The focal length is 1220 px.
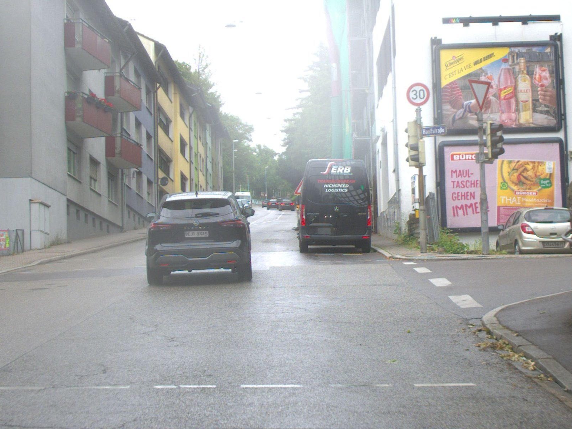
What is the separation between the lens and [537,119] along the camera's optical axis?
1505 inches

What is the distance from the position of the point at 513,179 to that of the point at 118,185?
76.0 feet

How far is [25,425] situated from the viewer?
8382 mm

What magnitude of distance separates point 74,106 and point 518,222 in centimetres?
2022

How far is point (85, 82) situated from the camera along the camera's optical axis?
49589mm

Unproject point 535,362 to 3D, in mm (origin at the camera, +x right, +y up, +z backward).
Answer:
(2307, -1363, -11369)

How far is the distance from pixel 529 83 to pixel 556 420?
101 feet

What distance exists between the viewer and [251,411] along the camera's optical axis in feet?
28.9

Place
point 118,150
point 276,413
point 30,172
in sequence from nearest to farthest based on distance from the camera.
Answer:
point 276,413 < point 30,172 < point 118,150

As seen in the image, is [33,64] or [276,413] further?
[33,64]

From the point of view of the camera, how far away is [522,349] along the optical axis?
1218 centimetres

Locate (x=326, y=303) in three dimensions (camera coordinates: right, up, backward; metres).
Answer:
(0.57, -1.25, -17.40)

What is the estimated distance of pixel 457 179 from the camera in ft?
125

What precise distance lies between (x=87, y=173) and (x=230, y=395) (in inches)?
1595

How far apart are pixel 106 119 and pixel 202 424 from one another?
4009 centimetres

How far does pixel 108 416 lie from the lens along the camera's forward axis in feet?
28.3

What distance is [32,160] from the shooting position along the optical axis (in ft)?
130

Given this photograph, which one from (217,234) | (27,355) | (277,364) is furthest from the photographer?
(217,234)

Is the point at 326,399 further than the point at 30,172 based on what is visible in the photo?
No

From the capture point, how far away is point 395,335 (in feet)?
45.3

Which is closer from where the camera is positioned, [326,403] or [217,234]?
[326,403]

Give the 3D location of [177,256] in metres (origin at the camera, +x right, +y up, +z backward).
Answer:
(-1.79, -0.69, -20.25)

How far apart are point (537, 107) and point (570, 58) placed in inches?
73.0
